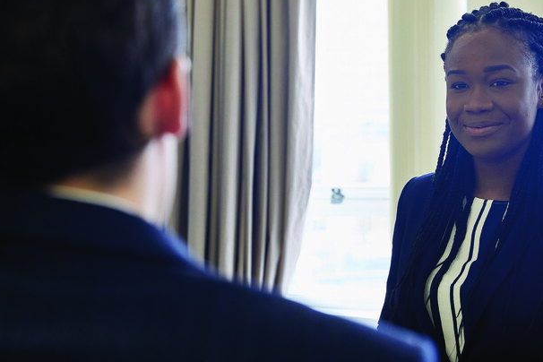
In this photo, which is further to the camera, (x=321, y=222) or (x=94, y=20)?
(x=321, y=222)

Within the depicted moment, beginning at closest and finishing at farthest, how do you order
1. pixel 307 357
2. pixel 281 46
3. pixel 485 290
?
pixel 307 357 → pixel 485 290 → pixel 281 46

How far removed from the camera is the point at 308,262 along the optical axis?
3.23 metres

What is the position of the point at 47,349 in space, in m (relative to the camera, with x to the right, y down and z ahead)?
(-0.12, 0.09, 0.39)

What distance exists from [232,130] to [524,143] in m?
1.44

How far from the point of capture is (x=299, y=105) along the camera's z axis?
285 cm

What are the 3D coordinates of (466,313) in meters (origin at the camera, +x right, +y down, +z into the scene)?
(0.38, 0.25, 1.46)

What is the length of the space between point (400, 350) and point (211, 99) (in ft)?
8.41

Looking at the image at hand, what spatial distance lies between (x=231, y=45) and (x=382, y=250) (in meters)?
1.07

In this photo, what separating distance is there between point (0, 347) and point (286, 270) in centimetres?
252

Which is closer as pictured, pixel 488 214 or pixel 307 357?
pixel 307 357

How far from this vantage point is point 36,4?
417 mm

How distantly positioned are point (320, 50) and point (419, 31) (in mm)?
632

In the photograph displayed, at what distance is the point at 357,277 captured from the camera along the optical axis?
10.5 ft

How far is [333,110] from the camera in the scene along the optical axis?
125 inches

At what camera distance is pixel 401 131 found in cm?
271

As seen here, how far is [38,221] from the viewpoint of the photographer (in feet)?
1.39

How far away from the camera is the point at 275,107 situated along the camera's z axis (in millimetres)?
2877

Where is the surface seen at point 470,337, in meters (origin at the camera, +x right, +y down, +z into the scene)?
(0.38, 0.30, 1.45)

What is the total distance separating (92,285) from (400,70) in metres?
2.40

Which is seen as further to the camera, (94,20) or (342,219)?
(342,219)

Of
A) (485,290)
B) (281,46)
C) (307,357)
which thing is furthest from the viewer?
(281,46)

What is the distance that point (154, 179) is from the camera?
48cm
